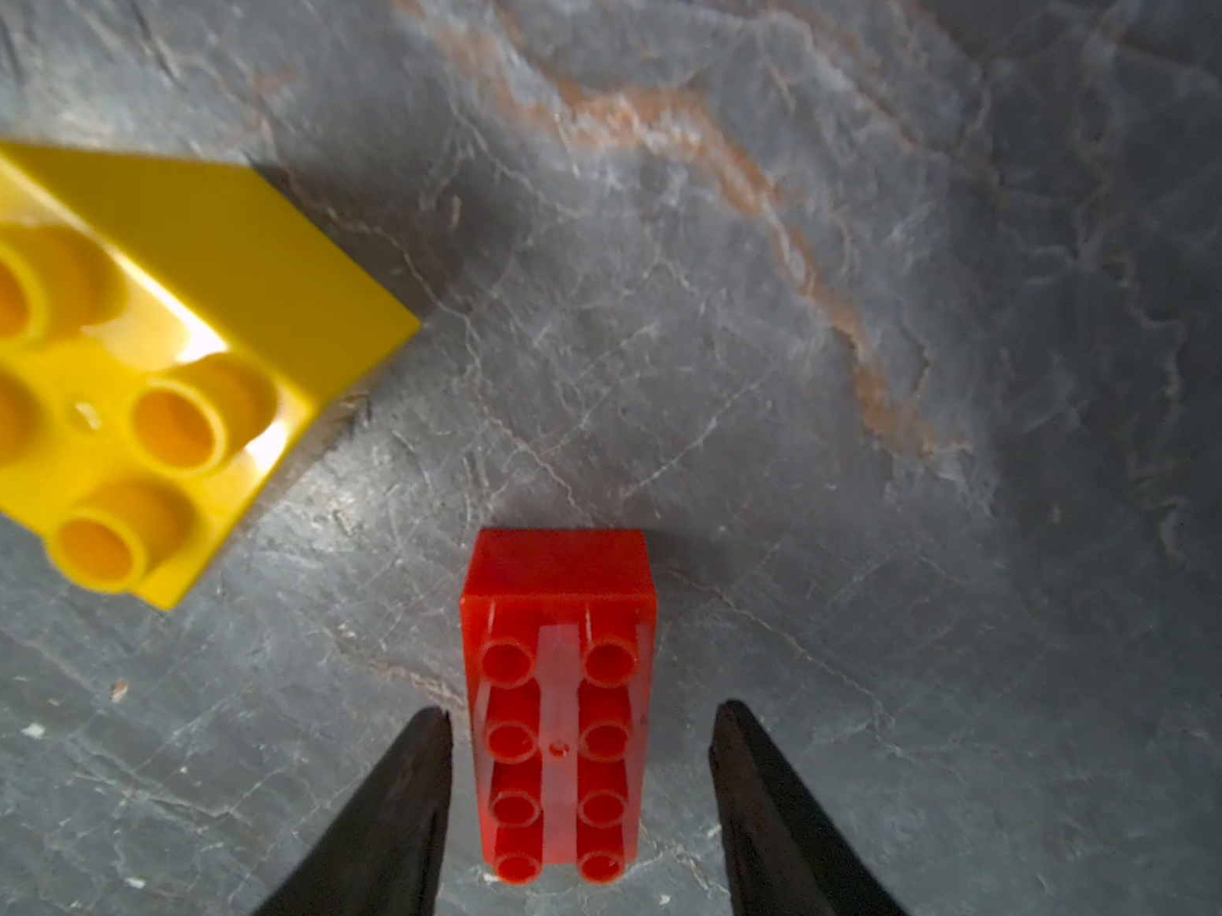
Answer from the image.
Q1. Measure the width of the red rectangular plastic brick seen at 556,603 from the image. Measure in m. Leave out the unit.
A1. 0.030

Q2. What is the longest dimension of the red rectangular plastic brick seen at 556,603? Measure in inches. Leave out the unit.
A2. 2.4

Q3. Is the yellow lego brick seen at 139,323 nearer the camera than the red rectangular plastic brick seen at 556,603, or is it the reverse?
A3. yellow lego brick

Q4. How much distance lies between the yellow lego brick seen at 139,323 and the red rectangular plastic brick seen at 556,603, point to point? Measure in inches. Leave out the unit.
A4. 2.4

